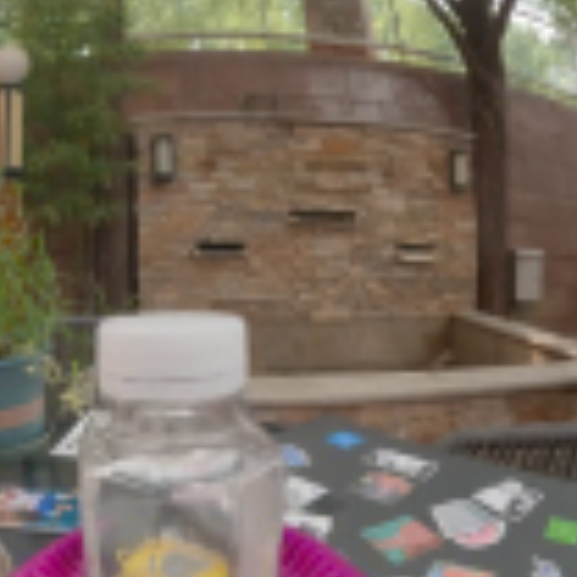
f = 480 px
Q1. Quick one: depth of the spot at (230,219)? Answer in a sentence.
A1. The depth is 10.4 feet.

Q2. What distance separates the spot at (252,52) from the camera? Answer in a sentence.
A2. It's about 10.6 feet away.

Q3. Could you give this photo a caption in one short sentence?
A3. A clear bottle with a white cap stands out in front of a stone wall on a leafy patio.

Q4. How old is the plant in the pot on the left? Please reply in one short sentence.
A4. I can't tell the plant's age from this photo.

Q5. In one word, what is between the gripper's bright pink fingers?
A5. Bottle

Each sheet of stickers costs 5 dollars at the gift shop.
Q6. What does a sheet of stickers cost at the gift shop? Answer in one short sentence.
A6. A sheet of stickers costs 5 dollars.

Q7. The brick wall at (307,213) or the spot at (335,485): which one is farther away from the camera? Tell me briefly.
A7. The brick wall at (307,213).

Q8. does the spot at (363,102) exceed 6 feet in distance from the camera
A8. yes

